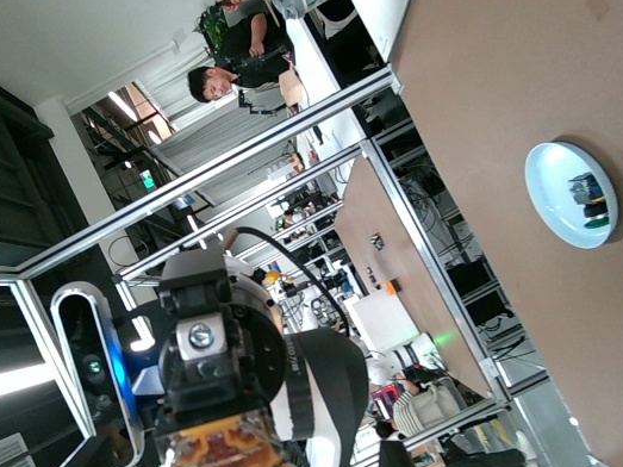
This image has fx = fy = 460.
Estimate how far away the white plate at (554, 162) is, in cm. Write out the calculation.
Real size ≈ 17.9 cm
Edge pixels: (530, 151), (610, 231)
Size in the image = √((610 − 530)² + (231 − 151)²) = 113 px
Depth = focal length × real size / size in the image = 460 × 17.9 / 113 = 72.9 cm
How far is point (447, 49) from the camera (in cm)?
88.2
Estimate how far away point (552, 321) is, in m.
1.010
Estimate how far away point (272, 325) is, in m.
0.277
